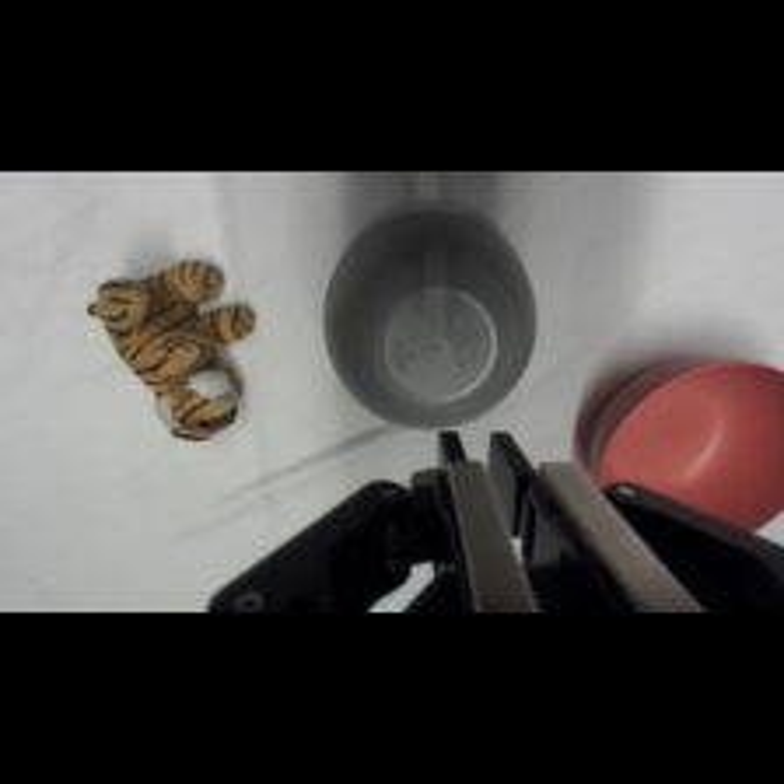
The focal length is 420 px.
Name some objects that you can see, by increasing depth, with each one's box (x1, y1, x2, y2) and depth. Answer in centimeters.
- gray bowl: [326, 210, 536, 430], 29.3 cm
- tiger plush toy: [88, 262, 256, 441], 30.3 cm
- red bowl: [588, 360, 784, 532], 40.2 cm

